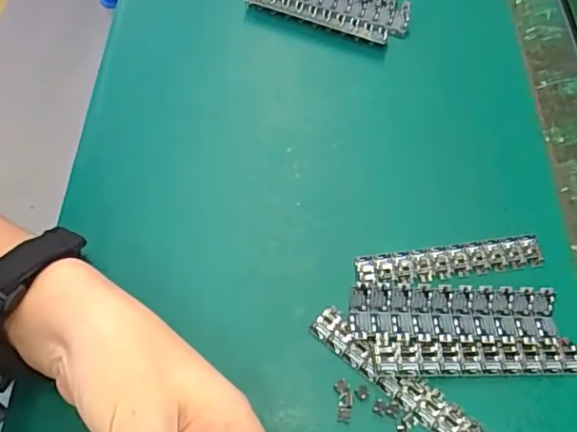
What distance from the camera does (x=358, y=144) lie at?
35.2cm

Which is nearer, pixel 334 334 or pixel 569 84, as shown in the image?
pixel 334 334

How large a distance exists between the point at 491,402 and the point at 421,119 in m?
0.18

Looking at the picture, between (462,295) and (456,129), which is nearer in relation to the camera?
(462,295)

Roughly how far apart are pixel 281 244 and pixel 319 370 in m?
0.08

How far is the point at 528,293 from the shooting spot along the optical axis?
289 millimetres

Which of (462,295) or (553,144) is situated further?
(553,144)

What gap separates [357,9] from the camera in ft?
1.31

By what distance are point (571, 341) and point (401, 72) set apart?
207 mm

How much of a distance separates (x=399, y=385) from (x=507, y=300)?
0.251ft

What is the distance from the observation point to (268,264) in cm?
30.8

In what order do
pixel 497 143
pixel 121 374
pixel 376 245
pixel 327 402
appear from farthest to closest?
pixel 497 143, pixel 376 245, pixel 327 402, pixel 121 374

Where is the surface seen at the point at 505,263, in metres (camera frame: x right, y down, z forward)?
(0.125, 0.027, 0.309)

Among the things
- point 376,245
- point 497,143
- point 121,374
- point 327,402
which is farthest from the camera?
point 497,143

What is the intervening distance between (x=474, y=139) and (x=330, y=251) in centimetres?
13.3

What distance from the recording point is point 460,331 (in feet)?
0.93

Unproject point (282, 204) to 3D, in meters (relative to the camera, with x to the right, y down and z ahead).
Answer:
(-0.004, -0.007, 0.325)

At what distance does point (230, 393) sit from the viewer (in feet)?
0.73

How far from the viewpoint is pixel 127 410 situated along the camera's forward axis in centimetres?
19.9

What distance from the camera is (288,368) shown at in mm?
274

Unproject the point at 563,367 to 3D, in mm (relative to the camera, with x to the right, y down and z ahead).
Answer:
(144, 79, 280)

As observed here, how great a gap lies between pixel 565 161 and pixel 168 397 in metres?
0.29

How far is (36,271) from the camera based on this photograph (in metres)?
0.24
